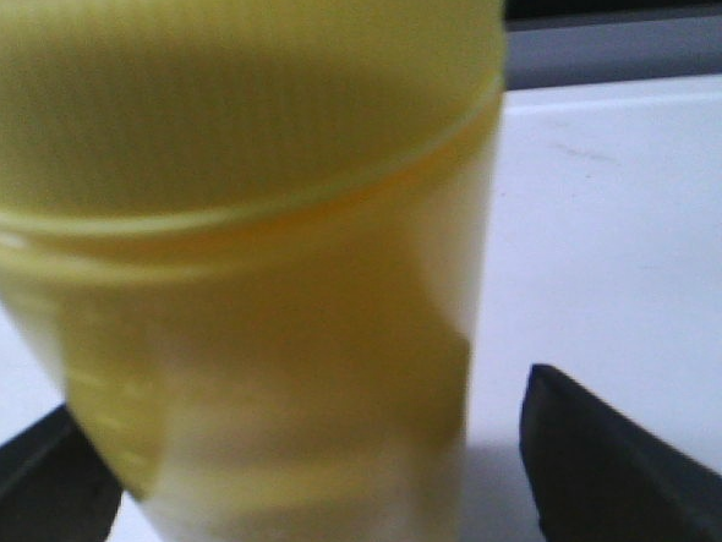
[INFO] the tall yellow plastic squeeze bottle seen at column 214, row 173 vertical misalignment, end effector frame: 4.6 cm up.
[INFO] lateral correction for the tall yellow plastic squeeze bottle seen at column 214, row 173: Left.
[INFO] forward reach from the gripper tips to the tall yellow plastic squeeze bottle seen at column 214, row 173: 0.6 cm.
